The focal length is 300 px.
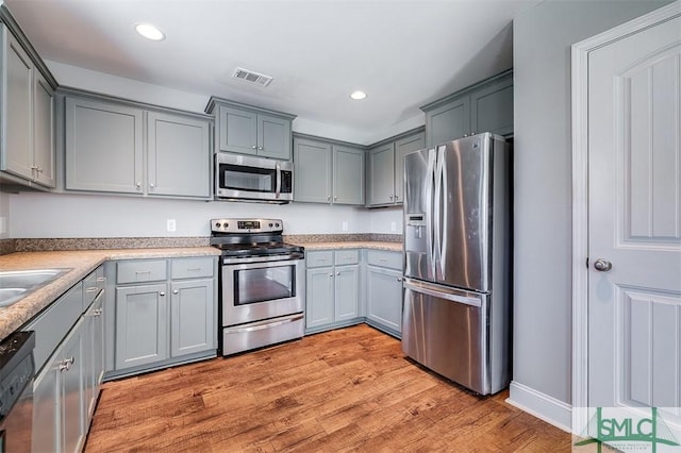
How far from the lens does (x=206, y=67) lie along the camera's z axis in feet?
8.17

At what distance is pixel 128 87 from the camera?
8.96 ft

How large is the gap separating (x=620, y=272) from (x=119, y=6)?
125 inches

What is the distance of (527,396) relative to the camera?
190 centimetres

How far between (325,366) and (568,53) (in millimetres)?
2684

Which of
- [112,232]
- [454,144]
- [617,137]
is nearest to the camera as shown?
[617,137]

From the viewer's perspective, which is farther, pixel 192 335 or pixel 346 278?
pixel 346 278

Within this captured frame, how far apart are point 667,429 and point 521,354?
0.65 metres

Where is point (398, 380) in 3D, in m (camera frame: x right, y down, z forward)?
(0.44, 1.17, 2.29)

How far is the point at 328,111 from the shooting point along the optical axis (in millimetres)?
3477

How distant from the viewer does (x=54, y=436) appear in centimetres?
108

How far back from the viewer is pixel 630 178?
4.94ft

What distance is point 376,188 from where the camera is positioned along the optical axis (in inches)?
150

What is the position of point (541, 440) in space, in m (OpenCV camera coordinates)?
(1.09, 1.16, 1.64)

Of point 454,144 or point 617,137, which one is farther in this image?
point 454,144

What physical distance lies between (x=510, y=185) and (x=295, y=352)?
2256 millimetres

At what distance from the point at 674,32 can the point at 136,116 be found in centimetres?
346

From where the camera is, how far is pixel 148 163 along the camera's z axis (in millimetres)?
2611

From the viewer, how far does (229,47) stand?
221cm

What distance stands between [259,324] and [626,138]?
113 inches

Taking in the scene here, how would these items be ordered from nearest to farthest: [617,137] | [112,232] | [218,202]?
[617,137], [112,232], [218,202]

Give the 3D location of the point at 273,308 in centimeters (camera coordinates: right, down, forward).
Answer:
(-64, 79, 289)
